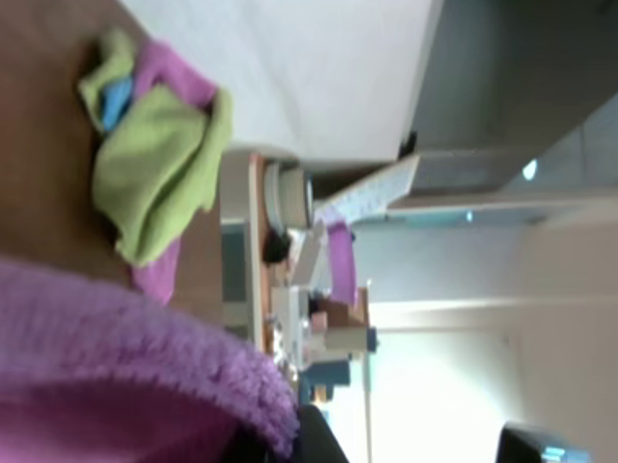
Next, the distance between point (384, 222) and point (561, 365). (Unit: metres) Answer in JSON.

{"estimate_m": 1.26}

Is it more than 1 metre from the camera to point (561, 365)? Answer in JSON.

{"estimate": true}

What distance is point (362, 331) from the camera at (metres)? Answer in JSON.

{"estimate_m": 1.89}

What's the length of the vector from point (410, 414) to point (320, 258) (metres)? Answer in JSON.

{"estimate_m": 1.94}

